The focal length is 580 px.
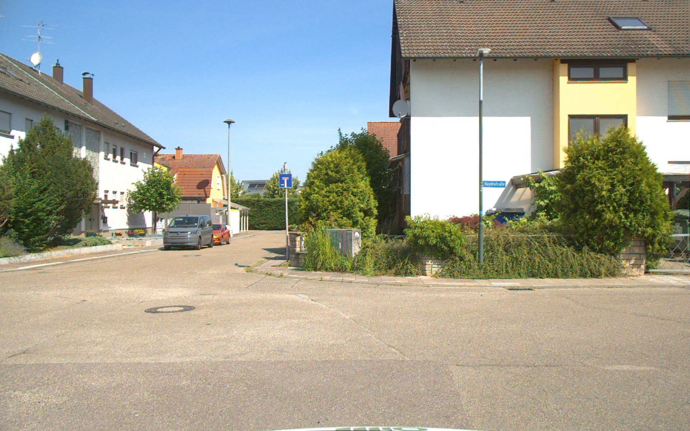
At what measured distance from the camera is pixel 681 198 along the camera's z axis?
2018cm

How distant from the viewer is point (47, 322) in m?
8.26

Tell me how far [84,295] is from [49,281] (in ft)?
11.1

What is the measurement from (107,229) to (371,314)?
98.3ft

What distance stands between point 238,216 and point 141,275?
162 feet

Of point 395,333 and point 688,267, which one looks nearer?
point 395,333

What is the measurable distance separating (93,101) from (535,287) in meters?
35.3

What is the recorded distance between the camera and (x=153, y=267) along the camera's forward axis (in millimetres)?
17989

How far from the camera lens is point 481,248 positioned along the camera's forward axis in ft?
45.7

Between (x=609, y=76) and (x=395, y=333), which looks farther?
(x=609, y=76)

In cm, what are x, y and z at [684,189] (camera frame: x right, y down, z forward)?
(1081, -70, 1877)

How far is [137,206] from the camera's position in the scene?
38.6m

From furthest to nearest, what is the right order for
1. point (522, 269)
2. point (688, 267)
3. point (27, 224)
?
point (27, 224)
point (688, 267)
point (522, 269)

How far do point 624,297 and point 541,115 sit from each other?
1170cm

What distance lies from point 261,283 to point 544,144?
1268 centimetres

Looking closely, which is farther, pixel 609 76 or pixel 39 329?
pixel 609 76

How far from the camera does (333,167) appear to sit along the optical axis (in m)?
21.5

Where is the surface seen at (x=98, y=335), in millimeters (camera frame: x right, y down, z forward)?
(-3178, 1484, 7321)

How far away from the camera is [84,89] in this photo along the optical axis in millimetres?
38876

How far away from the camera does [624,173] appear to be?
44.6 ft

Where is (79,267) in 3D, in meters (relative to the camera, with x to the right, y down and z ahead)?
(-8.82, 1.71, 18.89)

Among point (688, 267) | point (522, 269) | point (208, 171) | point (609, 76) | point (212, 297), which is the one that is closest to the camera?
point (212, 297)

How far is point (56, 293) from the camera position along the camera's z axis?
11524mm
